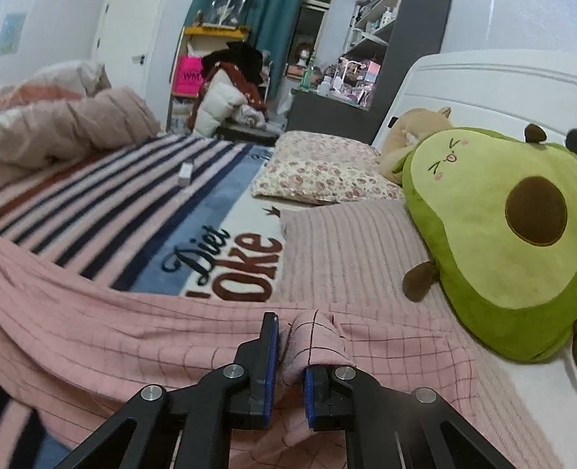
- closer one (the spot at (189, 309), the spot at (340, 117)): The spot at (189, 309).
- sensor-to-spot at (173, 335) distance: 232 mm.
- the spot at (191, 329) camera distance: 239 mm.
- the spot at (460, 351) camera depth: 174 mm.
